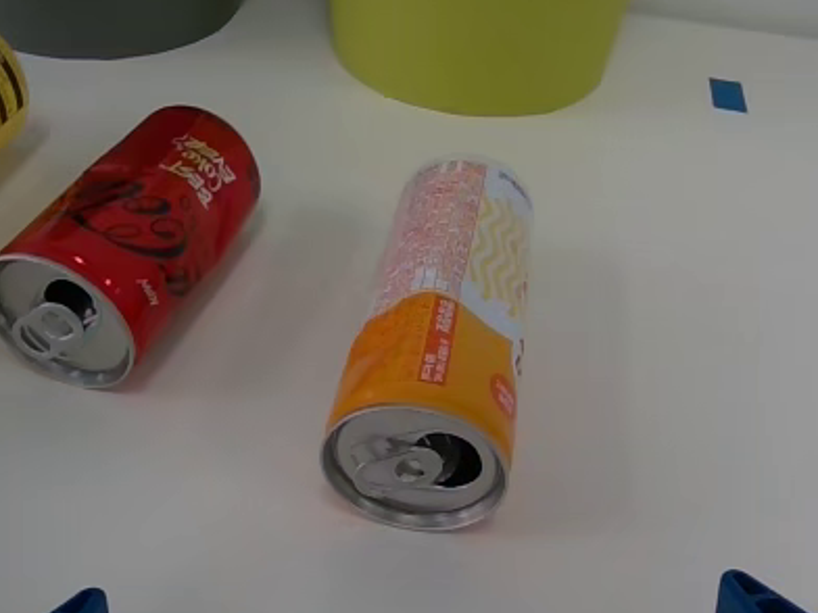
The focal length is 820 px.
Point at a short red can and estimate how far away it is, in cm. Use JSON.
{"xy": [88, 288], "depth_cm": 24.1}
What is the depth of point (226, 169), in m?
0.299
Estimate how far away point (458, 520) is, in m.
0.241
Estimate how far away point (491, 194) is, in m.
0.282
